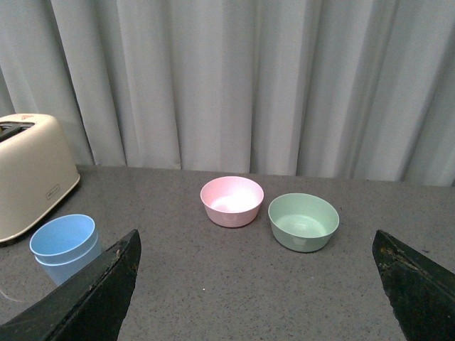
How wide is the green bowl at pixel column 303, row 220 from the gripper's point of view? No need to be exact.
=> Looks like 5 inches.
Report the depth value at the green bowl at pixel column 303, row 220. No need to be exact.
=> Somewhere near 21 inches.
